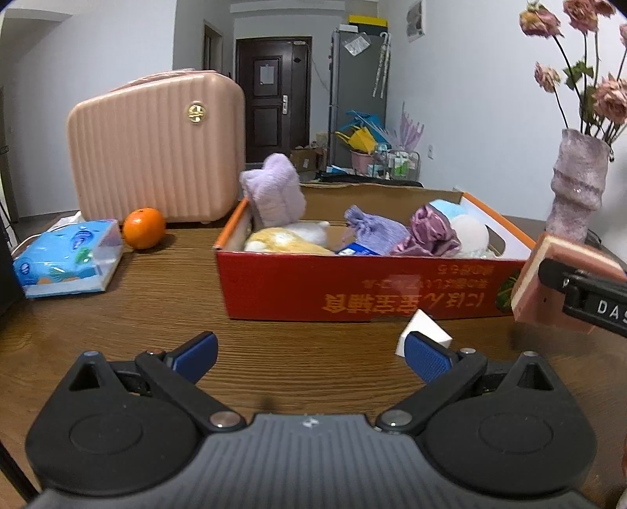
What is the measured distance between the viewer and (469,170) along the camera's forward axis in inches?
48.96

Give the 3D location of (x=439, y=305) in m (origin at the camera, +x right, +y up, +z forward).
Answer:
(0.116, -0.040, 0.249)

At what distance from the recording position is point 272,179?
27.8cm

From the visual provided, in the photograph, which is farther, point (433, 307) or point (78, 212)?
point (78, 212)

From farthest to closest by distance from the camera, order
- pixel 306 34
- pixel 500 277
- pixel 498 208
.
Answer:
pixel 306 34 > pixel 498 208 > pixel 500 277

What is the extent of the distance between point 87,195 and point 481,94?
1487 millimetres

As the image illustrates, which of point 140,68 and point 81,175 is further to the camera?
point 140,68

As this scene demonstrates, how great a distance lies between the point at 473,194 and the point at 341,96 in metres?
1.926

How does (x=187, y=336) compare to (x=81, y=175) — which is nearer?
(x=187, y=336)

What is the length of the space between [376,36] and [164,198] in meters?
2.926

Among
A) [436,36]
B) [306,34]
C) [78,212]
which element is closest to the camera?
[78,212]

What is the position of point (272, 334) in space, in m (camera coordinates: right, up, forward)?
(-0.034, -0.062, 0.243)

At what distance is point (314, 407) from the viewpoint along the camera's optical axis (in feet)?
0.594

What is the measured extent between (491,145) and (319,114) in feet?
12.262

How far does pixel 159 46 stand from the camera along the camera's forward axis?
180.5 centimetres

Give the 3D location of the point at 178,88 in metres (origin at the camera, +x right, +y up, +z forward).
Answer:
(-0.185, 0.240, 0.322)

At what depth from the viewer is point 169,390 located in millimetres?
69

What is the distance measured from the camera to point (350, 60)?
7.721 feet

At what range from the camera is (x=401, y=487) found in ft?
0.126

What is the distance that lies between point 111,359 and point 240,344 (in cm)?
11.8

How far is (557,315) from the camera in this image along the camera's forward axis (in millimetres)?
170

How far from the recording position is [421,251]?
269mm

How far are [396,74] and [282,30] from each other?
2522 mm
